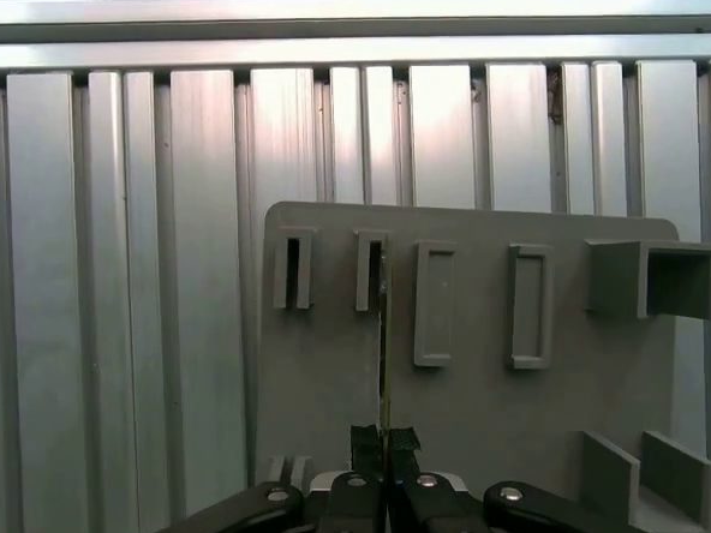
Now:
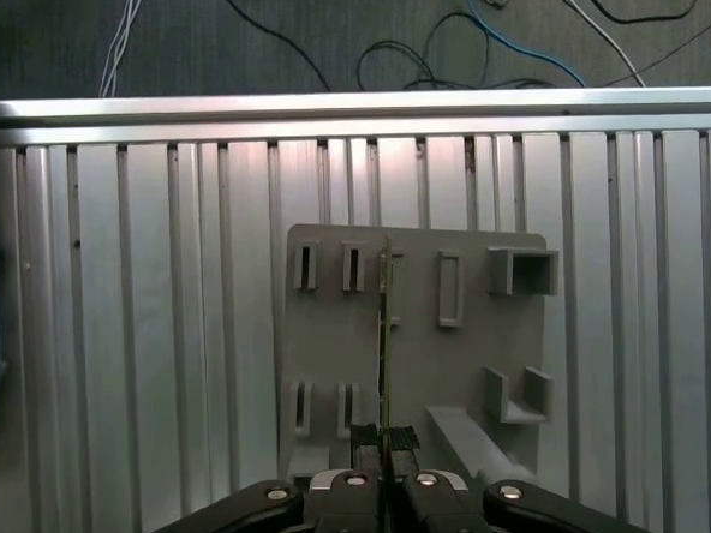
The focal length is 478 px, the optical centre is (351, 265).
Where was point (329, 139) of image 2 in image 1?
[333, 68]
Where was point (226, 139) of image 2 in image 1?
[167, 67]
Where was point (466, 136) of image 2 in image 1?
[549, 64]
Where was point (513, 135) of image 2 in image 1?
[623, 63]
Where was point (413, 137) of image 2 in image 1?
[467, 65]
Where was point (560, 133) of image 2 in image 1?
[697, 61]
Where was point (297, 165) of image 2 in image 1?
[281, 109]
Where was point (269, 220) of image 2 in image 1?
[236, 197]
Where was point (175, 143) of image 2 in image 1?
[85, 73]
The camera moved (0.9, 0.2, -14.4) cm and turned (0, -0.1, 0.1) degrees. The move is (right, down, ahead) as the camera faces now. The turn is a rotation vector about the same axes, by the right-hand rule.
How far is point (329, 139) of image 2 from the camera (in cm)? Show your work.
In image 1: (333, 68)
Lens distortion: small
Corrected for the turn = (333, 68) rotated by (0, 0.1, -0.1) degrees = (333, 68)
Disparity in y = 68 - 139 = -71 px
Pixels from centre = 68 - 265 = -197 px
Depth = (focal length · move down - pixels from centre · move ahead) / disparity = (478 · 0.2 - (-197) · (-14.4)) / (-71) = (95.6 - 2836.8) / (-71) = -2741.2 / (-71) = 38.6 cm
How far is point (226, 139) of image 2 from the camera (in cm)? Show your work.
In image 1: (167, 67)
Lens distortion: small
Corrected for the turn = (167, 67) rotated by (0, 0.1, -0.1) degrees = (168, 67)
Disparity in y = 67 - 139 = -72 px
Pixels from centre = 67 - 265 = -198 px
Depth = (focal length · move down - pixels from centre · move ahead) / disparity = (478 · 0.2 - (-198) · (-14.4)) / (-72) = (95.6 - 2851.2) / (-72) = -2755.6 / (-72) = 38.3 cm
